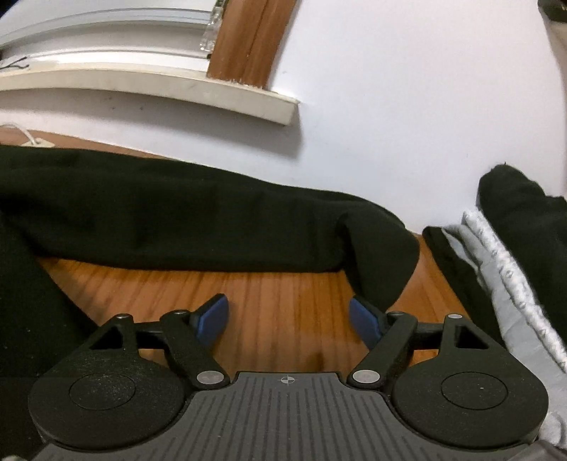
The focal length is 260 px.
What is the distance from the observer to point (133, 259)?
16.6 cm

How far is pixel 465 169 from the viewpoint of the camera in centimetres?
27.1

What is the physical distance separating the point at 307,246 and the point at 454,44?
28.8 centimetres

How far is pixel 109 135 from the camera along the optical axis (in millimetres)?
263

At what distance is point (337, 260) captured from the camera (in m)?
0.22

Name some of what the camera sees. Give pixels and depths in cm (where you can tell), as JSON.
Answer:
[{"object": "white wall", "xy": [408, 106], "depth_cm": 24.3}, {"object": "brown wooden strip", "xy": [245, 43], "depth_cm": 21.5}, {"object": "cream windowsill", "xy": [177, 89], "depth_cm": 20.6}, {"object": "black garment", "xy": [184, 220]}]

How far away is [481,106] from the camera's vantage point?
0.23 meters

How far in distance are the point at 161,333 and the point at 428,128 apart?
312 millimetres

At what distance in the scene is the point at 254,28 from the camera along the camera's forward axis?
0.21m

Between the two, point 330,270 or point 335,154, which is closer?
point 330,270

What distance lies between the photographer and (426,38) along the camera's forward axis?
0.20m

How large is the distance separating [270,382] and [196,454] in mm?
27

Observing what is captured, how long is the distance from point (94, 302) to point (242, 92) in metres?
0.21

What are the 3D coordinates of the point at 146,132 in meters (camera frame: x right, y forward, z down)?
(-0.173, 0.265, -0.127)

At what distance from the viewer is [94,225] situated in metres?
0.15

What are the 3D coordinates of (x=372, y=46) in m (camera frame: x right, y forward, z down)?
(0.089, 0.212, -0.201)

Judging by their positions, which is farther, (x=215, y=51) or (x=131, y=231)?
(x=215, y=51)

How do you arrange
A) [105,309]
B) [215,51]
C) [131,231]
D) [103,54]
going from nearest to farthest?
[105,309], [131,231], [215,51], [103,54]
